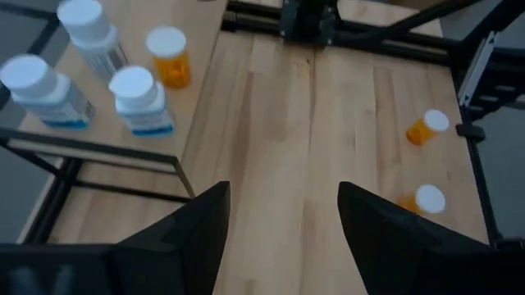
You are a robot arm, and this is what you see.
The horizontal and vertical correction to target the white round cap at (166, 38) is 12 cm to the left and 7 cm up.
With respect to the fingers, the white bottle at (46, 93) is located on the left.
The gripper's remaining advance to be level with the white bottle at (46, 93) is 17 cm.
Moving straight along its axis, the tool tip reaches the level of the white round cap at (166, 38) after 23 cm.
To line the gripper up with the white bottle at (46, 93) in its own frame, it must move 2 cm up.
